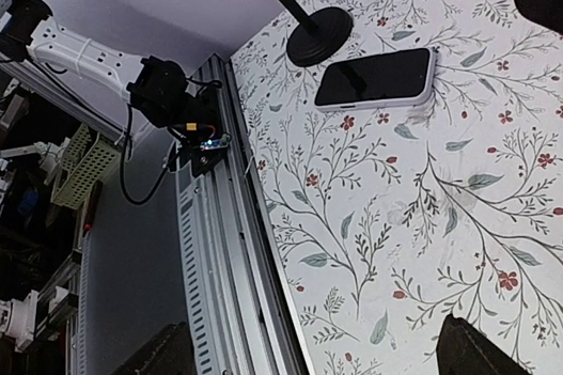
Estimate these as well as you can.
Q: Is the phone located at column 396, row 78 within a radius of 20 inches around the gripper fingertips? Return JSON.
A: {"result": true}
